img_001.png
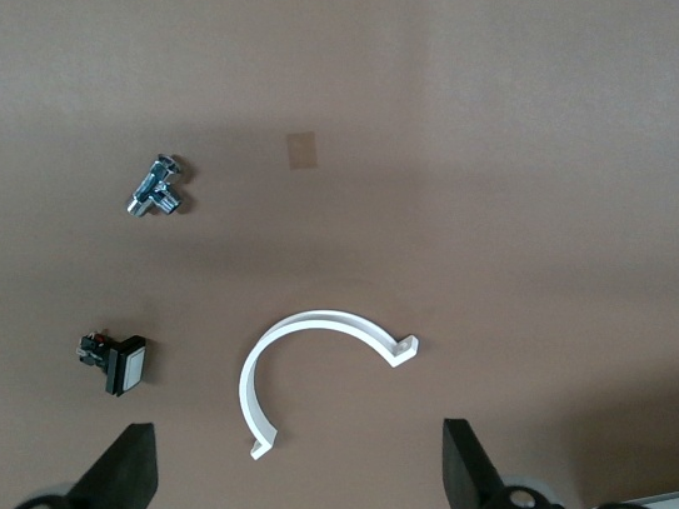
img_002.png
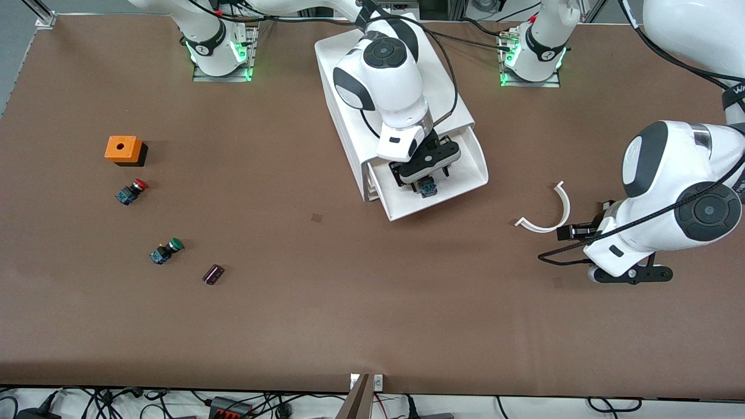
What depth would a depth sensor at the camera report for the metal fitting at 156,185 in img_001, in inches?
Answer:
about 16.2 inches
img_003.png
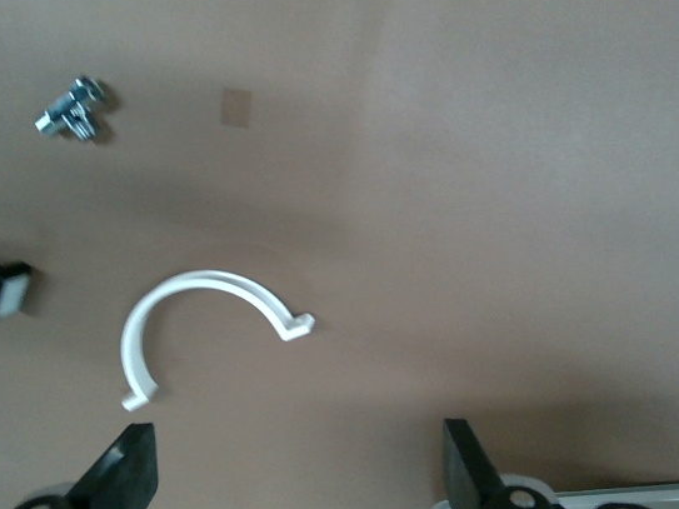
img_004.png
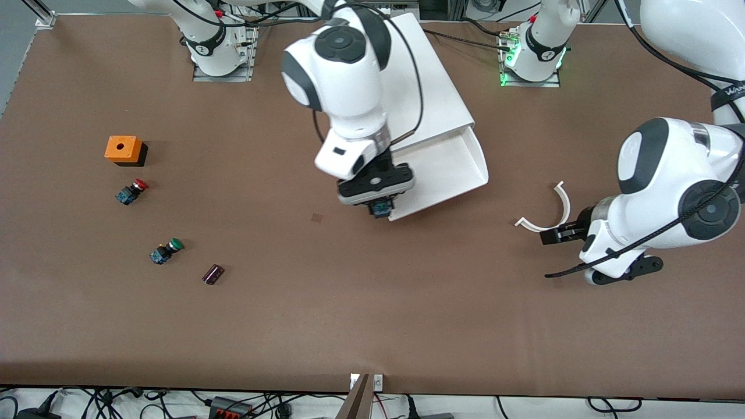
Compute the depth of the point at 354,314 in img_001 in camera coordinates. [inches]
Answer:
about 17.2 inches
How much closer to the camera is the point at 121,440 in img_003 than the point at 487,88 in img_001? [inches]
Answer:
9.2 inches
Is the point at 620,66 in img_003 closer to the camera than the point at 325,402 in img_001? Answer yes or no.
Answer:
yes
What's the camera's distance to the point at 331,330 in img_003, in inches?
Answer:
about 17.6 inches
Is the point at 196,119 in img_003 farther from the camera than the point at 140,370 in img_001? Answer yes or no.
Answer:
no
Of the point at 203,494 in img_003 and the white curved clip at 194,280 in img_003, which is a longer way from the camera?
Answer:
the point at 203,494 in img_003
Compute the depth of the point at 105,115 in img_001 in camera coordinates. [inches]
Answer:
about 16.2 inches
